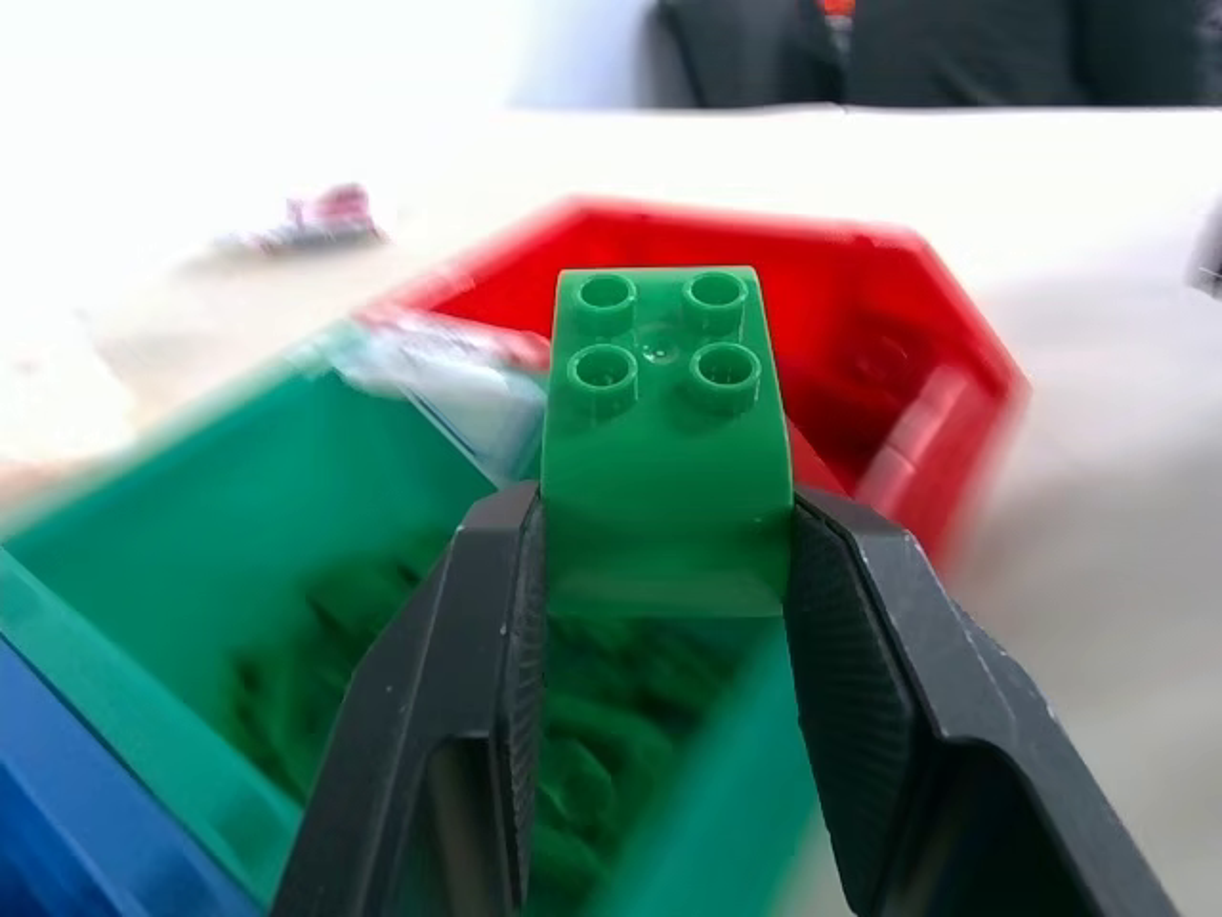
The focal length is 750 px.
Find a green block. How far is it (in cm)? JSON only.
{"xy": [669, 482], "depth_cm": 9.4}
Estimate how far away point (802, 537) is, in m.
0.09
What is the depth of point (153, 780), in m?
0.11
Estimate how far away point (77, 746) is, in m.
0.12
